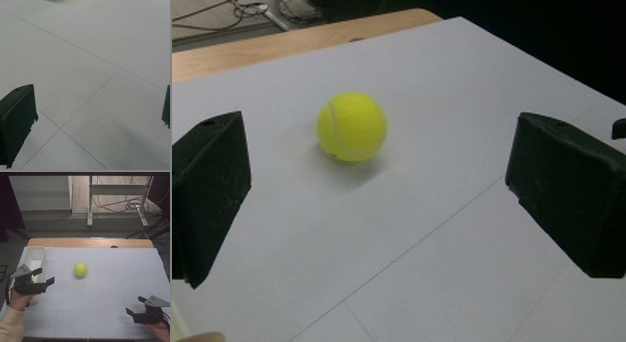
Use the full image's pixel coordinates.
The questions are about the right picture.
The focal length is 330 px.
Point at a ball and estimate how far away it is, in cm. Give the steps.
Position in the image: (352, 126)
Opposite edges: (316, 126), (387, 126)
Apparent span = 387 - 316 = 71 px
Physical span ≈ 6.4 cm
Distance from the camera = focal length × physical span / apparent span = 330 × 6.4 / 71 = 29.7 cm
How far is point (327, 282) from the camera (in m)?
0.237
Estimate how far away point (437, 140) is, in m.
0.374
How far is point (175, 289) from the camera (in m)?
0.216
